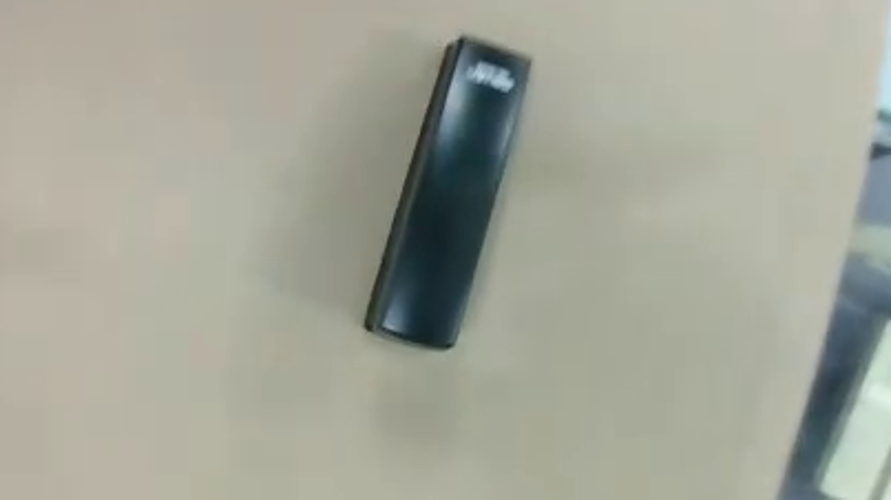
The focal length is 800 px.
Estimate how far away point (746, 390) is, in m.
0.354
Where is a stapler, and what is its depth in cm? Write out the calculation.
Position in the image: (447, 193)
Endpoints: (407, 341), (493, 46)
Size in the image = sqrt((493 - 407)^2 + (341 - 46)^2) = 307 px
True size ≈ 11.0 cm
Distance from the camera = focal length * true size / size in the image = 800 * 11.0 / 307 = 28.7 cm
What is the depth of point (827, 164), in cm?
34.4
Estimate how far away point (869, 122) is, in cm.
34.5
